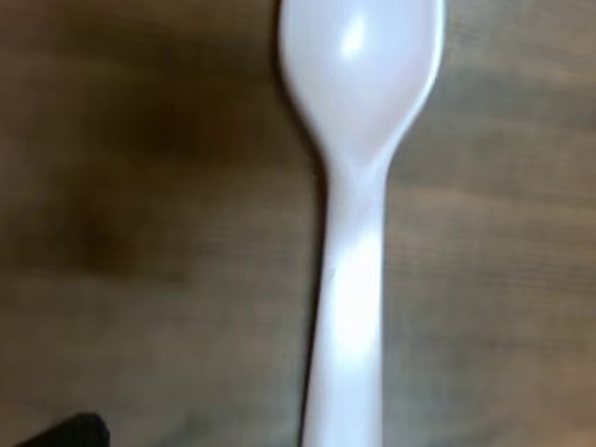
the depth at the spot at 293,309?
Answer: 13.3 cm.
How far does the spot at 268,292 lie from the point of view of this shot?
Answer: 13.2 cm.
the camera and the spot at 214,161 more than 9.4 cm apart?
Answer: Yes.
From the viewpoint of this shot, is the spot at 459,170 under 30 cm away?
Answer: Yes.
